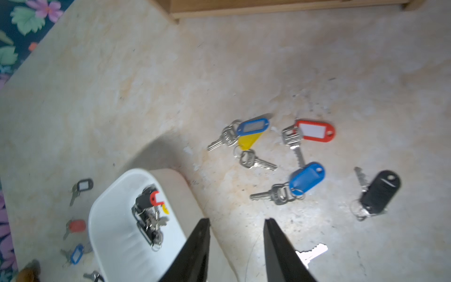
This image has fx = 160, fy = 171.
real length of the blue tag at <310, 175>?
Approximately 4.8 cm
